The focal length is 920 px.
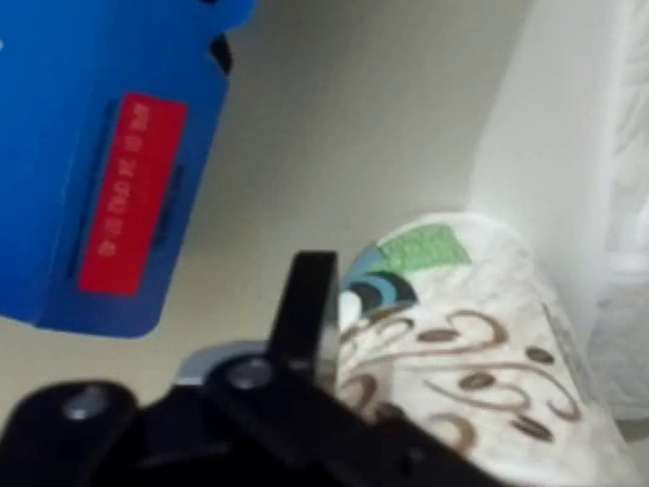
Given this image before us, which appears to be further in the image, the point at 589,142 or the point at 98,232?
the point at 589,142

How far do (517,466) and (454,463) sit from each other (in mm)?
56

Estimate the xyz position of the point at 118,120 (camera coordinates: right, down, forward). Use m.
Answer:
(-0.042, -0.026, 0.196)

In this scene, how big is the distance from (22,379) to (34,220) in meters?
0.094

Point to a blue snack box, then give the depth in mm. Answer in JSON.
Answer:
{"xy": [11, 52], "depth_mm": 188}

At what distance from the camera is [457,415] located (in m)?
0.156

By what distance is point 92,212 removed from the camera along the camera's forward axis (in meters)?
0.208

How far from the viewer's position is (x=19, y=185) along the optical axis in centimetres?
20.4

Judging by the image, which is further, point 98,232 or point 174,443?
point 98,232

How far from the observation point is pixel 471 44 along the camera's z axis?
22.6cm

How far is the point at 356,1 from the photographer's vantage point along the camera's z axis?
0.735ft

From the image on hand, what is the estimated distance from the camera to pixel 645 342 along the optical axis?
259mm

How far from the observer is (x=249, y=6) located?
0.184m

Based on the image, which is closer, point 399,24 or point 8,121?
point 8,121

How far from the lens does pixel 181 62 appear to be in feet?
0.625

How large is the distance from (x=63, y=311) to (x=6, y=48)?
0.064 m

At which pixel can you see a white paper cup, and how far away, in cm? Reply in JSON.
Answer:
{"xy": [464, 364], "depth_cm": 17.1}

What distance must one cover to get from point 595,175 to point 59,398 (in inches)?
6.62

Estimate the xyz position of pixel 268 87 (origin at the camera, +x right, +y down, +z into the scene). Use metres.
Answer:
(-0.014, -0.040, 0.237)
